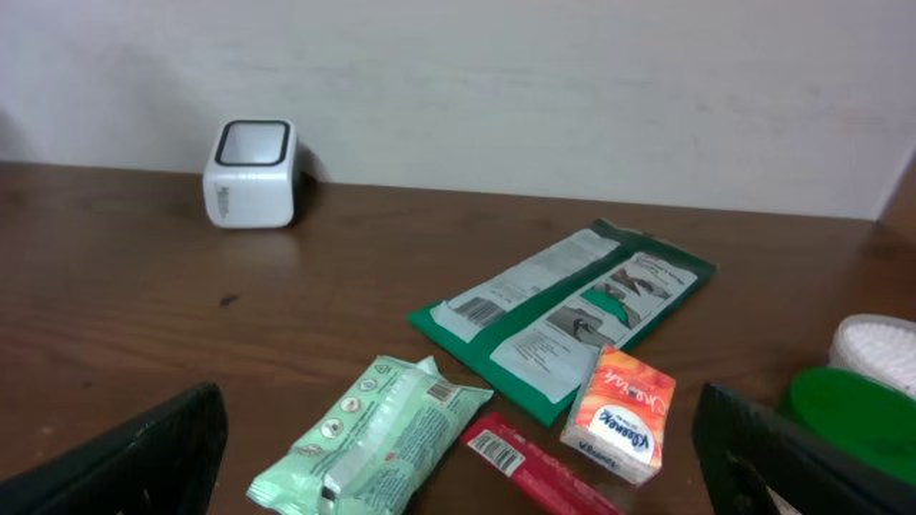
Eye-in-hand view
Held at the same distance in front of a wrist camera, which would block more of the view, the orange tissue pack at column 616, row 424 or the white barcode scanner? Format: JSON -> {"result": "the white barcode scanner"}
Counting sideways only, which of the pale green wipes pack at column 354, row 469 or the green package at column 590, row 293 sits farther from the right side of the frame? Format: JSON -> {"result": "the pale green wipes pack"}
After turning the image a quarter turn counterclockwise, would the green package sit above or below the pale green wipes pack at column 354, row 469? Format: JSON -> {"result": "above"}
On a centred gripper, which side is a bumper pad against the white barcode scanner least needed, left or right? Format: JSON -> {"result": "right"}
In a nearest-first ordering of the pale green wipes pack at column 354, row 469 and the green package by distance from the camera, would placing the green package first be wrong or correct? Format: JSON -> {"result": "wrong"}
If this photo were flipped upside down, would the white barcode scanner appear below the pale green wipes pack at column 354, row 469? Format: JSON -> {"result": "yes"}
